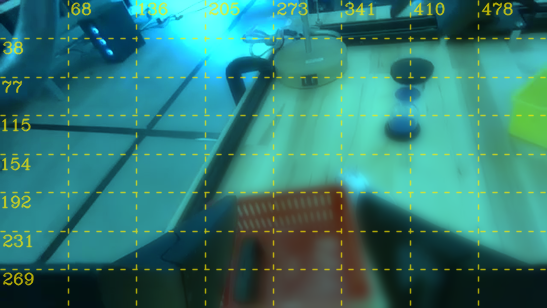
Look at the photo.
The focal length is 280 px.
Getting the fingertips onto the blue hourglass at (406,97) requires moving 14.9 cm to the right, 0.8 cm up and 24.4 cm forward.
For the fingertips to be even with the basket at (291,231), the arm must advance 17.2 cm.
